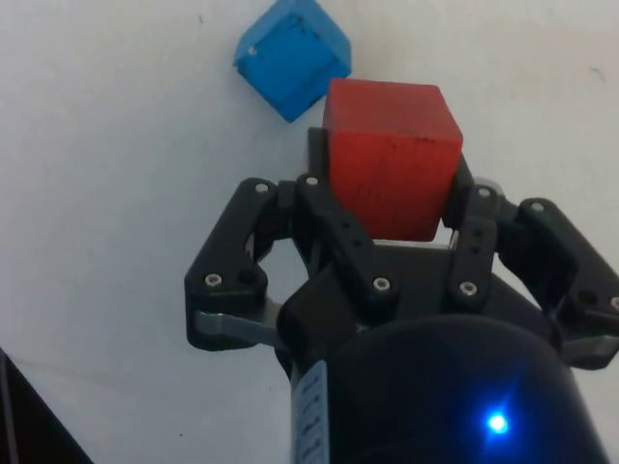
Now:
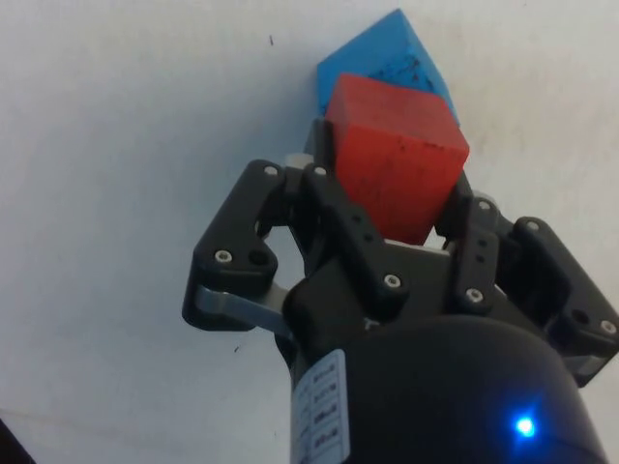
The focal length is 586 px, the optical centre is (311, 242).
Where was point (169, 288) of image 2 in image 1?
[155, 250]
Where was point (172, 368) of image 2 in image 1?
[169, 328]
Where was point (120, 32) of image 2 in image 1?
[82, 24]
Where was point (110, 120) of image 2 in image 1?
[84, 99]
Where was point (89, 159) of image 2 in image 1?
[72, 135]
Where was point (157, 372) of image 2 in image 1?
[156, 332]
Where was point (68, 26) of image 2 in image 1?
[42, 23]
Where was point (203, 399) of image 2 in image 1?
[201, 357]
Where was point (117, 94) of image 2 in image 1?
[87, 76]
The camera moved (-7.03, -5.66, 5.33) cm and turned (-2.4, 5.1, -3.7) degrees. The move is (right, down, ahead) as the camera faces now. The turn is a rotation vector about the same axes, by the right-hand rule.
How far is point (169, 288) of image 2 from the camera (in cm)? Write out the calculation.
Match in image 1: (155, 250)
Lens distortion: small
Without the rotation = (155, 250) rotated by (2.4, -5.1, 3.7) degrees = (98, 213)
Disparity in y = 213 − 288 = -75 px
Pixels from centre = 213 − 242 = -29 px
Depth = (focal length × move down − pixels from centre × move ahead) / disparity = (586 × (-5.66) − (-29) × 5.33) / (-75) = (-3316.76 − (-154.57)) / (-75) = -3162.19 / (-75) = 42.2 cm
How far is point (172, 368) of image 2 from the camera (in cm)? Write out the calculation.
Match in image 1: (169, 328)
Lens distortion: small
Without the rotation = (169, 328) rotated by (2.4, -5.1, 3.7) degrees = (109, 294)
Disparity in y = 294 − 368 = -74 px
Pixels from centre = 294 − 242 = 52 px
Depth = (focal length × move down − pixels from centre × move ahead) / disparity = (586 × (-5.66) − 52 × 5.33) / (-74) = (-3316.76 − 277.16) / (-74) = -3593.92 / (-74) = 48.6 cm
